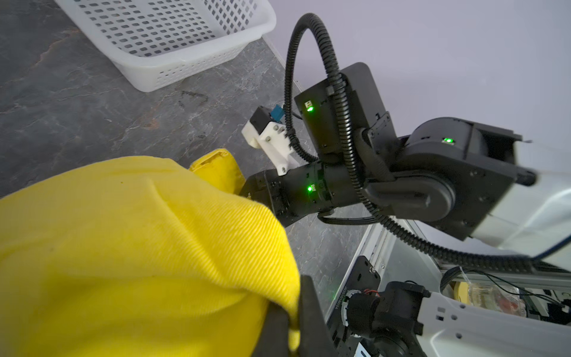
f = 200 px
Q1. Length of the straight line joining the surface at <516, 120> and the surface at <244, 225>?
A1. approximately 19.8 inches

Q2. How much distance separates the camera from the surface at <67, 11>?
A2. approximately 7.6 inches

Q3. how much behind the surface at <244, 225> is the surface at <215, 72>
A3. approximately 11.5 inches

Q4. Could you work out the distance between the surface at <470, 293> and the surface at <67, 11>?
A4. approximately 37.6 inches

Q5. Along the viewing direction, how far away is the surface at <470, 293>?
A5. approximately 22.7 inches

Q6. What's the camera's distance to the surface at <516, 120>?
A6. approximately 13.6 inches

